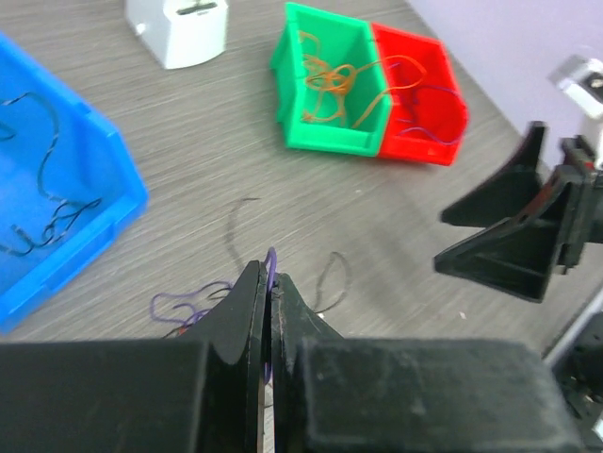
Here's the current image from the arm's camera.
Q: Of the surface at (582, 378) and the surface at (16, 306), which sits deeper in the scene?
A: The surface at (582, 378)
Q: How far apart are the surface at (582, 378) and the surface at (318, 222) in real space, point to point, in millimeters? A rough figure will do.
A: 369 mm
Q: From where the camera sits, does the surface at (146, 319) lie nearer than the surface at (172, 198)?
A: Yes
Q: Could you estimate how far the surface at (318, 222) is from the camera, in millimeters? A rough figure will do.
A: 476 mm
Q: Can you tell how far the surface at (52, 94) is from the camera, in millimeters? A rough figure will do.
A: 304 mm
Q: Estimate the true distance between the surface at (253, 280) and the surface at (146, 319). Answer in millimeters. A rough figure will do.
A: 276 mm
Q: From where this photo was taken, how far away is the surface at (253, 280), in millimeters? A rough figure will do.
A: 123 mm
